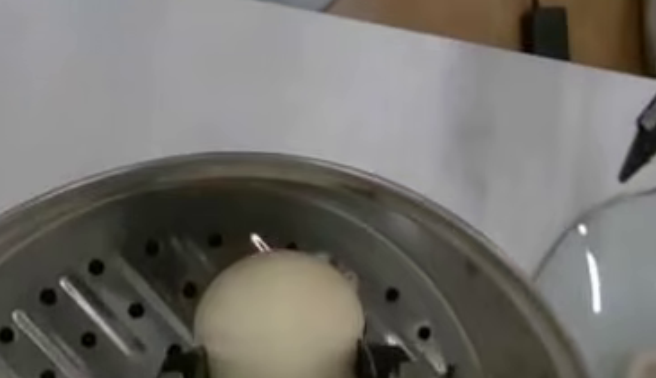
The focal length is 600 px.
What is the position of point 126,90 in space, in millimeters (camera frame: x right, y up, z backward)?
(-136, 66, -392)

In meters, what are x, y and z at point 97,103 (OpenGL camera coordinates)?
(-0.154, 0.057, -0.386)

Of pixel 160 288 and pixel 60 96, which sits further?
pixel 60 96

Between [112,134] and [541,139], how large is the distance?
325 mm

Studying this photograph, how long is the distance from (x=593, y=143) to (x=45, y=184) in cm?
41.6

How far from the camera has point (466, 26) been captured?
1.33 metres

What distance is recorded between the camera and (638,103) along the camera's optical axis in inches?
20.35

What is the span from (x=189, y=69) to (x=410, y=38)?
0.17 meters

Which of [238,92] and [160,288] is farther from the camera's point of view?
[238,92]

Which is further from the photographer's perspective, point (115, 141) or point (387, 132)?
point (387, 132)

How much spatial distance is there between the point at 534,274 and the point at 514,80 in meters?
0.15

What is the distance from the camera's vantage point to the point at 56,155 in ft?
1.23

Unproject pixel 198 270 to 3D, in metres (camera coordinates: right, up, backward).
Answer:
(-0.056, -0.035, -0.251)

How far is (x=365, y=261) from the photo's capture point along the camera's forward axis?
27.4cm

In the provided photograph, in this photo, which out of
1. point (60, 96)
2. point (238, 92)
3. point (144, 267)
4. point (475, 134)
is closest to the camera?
point (144, 267)

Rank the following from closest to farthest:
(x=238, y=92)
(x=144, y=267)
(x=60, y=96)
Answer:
(x=144, y=267) < (x=60, y=96) < (x=238, y=92)

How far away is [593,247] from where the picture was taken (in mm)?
490

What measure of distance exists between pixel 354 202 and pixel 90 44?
0.24 metres

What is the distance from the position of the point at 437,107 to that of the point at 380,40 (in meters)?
0.07

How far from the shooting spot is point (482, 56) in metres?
0.47

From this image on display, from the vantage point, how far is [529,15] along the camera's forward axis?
1387 millimetres

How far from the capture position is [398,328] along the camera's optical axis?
0.28m

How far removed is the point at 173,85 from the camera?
0.40m
